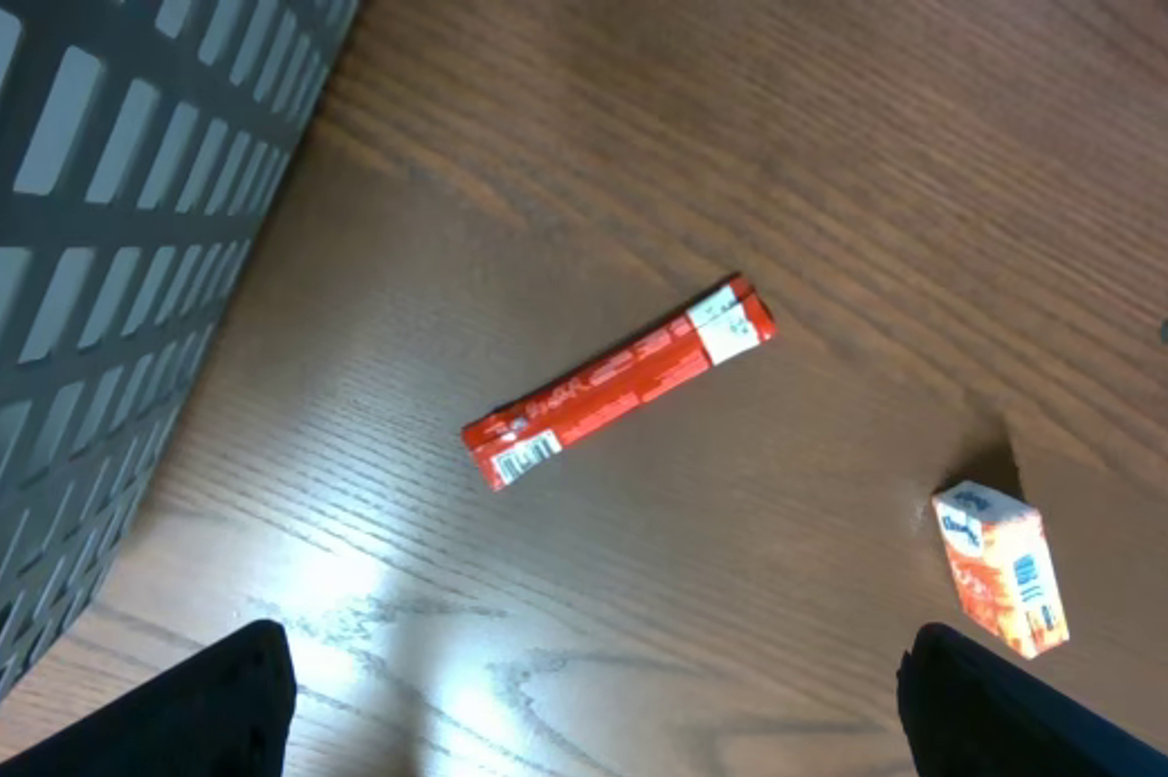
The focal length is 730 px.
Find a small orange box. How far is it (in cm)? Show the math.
Location: (993, 531)
Endpoints: (978, 483), (1028, 656)
Span in the image = sqrt((1028 - 978)^2 + (656 - 483)^2) = 180 px
Actual span: about 8.6 cm
Depth = focal length * actual span / span in the image = 730 * 8.6 / 180 = 34.9 cm
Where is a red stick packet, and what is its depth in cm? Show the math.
Location: (724, 324)
Endpoints: (477, 461), (760, 303)
Span in the image = sqrt((760 - 477)^2 + (461 - 303)^2) = 324 px
Actual span: about 15.6 cm
Depth = focal length * actual span / span in the image = 730 * 15.6 / 324 = 35.1 cm
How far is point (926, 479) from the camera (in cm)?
38.7
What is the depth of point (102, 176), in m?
0.144
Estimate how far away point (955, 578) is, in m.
0.395
